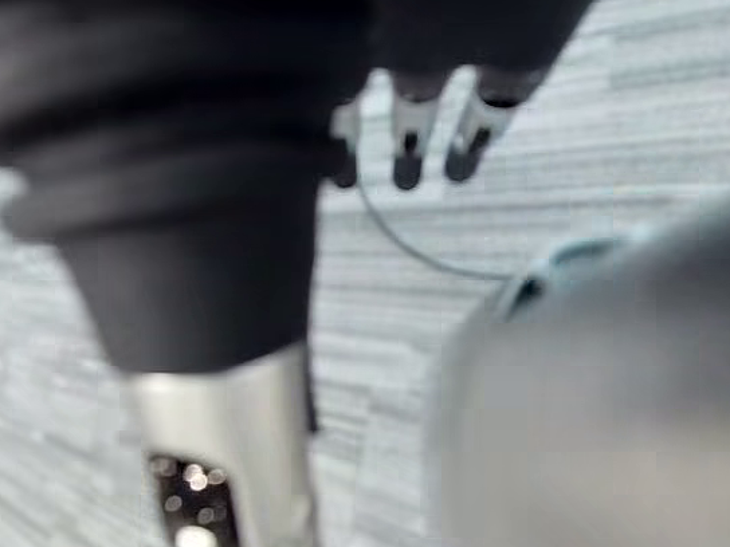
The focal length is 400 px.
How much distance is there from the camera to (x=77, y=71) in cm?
4.1

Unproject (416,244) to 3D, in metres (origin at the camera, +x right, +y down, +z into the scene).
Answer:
(0.084, -0.047, 0.665)

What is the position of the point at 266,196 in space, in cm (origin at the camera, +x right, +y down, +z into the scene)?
(-1.3, -1.0, 5.4)

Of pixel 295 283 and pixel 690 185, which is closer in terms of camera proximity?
pixel 295 283

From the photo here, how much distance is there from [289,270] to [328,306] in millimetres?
660

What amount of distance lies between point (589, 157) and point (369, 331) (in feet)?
1.336

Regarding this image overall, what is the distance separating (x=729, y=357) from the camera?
0.391ft

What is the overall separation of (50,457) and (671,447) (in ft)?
4.451

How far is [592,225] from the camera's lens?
1.818ft

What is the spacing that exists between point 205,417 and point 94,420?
116.0cm

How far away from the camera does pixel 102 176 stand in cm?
4.6

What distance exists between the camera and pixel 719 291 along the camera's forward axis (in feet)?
0.434

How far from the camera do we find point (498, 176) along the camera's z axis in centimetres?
62.8

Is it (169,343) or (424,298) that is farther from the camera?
(424,298)

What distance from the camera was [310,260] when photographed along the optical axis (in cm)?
6.8

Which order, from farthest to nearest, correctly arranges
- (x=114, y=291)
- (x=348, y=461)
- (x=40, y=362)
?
1. (x=40, y=362)
2. (x=348, y=461)
3. (x=114, y=291)

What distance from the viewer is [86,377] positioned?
1024 millimetres

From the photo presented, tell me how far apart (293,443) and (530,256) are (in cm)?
57.2

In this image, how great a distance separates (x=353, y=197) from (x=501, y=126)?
61.9 cm

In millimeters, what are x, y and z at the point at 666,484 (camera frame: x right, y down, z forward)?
(93, 65, 128)

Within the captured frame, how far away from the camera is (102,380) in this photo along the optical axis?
3.237ft

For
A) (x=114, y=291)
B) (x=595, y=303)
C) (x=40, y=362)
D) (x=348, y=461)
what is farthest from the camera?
(x=40, y=362)

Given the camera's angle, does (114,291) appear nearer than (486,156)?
Yes
